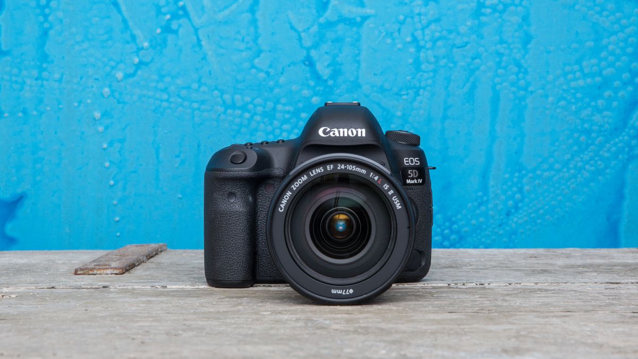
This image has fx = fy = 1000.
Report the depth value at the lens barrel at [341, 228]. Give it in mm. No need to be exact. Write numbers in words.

six hundred twenty millimetres

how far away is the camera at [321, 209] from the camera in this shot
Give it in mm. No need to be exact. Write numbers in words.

six hundred twenty millimetres

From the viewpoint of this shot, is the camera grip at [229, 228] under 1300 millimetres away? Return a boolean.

true

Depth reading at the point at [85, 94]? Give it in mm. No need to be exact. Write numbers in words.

nine hundred sixty millimetres

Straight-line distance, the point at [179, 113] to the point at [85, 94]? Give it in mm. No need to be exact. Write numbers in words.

ninety-two millimetres

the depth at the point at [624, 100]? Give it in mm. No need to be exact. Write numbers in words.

nine hundred sixty-four millimetres

